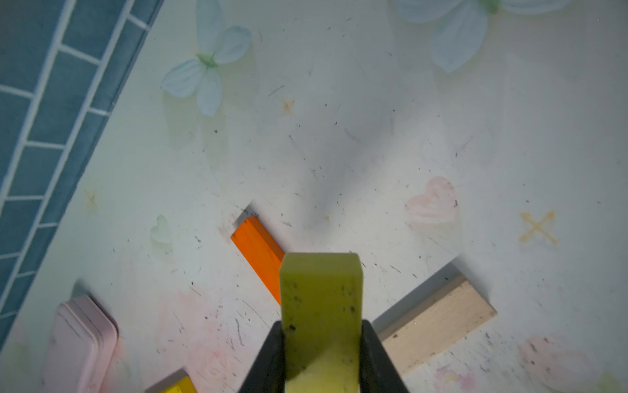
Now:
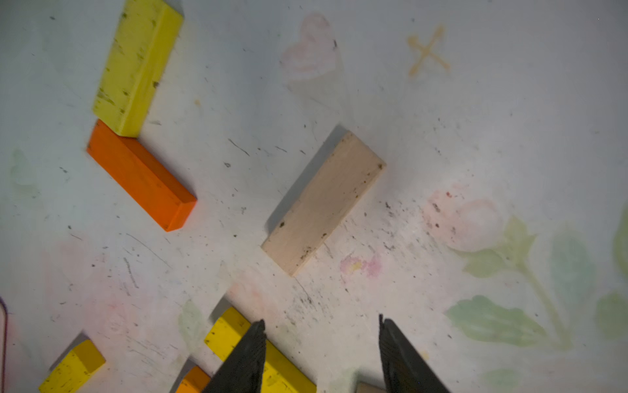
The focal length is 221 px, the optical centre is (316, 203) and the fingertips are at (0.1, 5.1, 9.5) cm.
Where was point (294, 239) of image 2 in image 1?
[405, 350]
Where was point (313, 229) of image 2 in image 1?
[423, 347]
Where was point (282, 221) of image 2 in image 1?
[395, 333]
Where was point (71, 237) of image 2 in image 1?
[192, 291]
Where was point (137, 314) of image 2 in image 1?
[237, 366]
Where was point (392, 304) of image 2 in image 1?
out of view
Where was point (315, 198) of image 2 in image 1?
[428, 323]
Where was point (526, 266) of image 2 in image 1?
out of view
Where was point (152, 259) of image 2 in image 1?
[261, 326]
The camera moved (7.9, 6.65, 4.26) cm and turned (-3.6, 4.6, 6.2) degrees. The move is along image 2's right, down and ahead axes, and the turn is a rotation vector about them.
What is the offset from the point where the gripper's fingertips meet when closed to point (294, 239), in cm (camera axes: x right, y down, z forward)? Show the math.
In image 1: (405, 350)
Lens distortion: small
Corrected for the turn = (405, 350) rotated by (3.6, -4.6, -6.2) degrees = (396, 318)
Shift in x = 396 - 294 = 102 px
Pixels from centre = 396 - 316 = 80 px
Depth = (focal length * move right - pixels from centre * move ahead) / shift = (221 * 7.9 - 80 * 4.26) / 102 = (1745.9 - 340.8) / 102 = 1405.1 / 102 = 13.8 cm
Right of the camera ≈ -1.4 cm
Down from the camera ≈ 2.1 cm
From the fingertips = (right, down, depth) - fingertips = (-1.4, 2.1, 13.8) - (0.1, 5.1, 9.5) = (-1.5, -3.0, 4.3) cm
Would the fingertips close on that exact spot? no
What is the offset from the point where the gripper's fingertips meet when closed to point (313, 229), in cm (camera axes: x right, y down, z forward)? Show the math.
In image 1: (423, 347)
Lens distortion: small
Corrected for the turn = (423, 347) rotated by (3.6, -4.6, -6.2) degrees = (412, 313)
Shift in x = 412 - 313 = 99 px
Pixels from centre = 412 - 316 = 96 px
Depth = (focal length * move right - pixels from centre * move ahead) / shift = (221 * 7.9 - 96 * 4.26) / 99 = (1745.9 - 408.96) / 99 = 1336.94 / 99 = 13.5 cm
Right of the camera = (x - centre x) * depth / focal length = (313 - 316) * 13.5 / 221 = -0.2 cm
Down from the camera = (y - centre y) * depth / focal length = (229 - 203) * 13.5 / 221 = 1.6 cm
From the fingertips = (right, down, depth) - fingertips = (-0.2, 1.6, 13.5) - (0.1, 5.1, 9.5) = (-0.3, -3.5, 4.0) cm
Would the fingertips close on that exact spot? no
